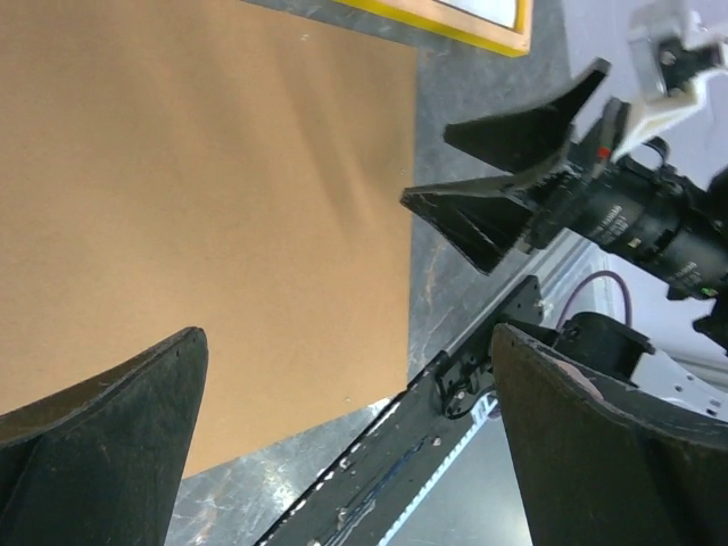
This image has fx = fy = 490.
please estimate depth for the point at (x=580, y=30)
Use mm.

I'd say 596 mm.

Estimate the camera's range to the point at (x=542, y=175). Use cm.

The camera is 26.8 cm from the point at (x=542, y=175).

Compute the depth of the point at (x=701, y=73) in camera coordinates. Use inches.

It's 9.6 in away.

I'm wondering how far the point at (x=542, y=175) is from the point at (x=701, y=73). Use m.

0.087 m or so.

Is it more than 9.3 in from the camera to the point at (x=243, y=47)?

yep

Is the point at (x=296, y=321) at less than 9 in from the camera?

nope

